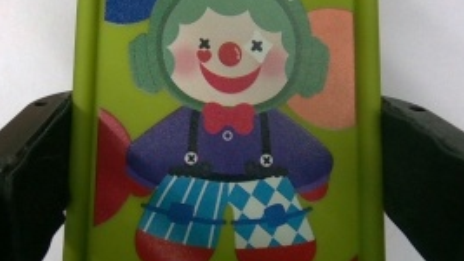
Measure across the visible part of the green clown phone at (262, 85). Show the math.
Real size ≈ 6.3 cm
Edge pixels: (73, 85), (377, 85)
Size in pixels = 377 - 73 = 304 px
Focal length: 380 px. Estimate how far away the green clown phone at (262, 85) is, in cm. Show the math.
Distance from the camera = focal length · real size / size in pixels = 380 · 6.3 / 304 = 7.9 cm
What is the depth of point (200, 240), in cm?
7.5
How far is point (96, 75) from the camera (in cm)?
8.1
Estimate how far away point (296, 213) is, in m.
0.075
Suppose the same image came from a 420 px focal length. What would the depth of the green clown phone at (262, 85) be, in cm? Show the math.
Distance from the camera = focal length · real size / size in pixels = 420 · 6.3 / 304 = 8.7 cm
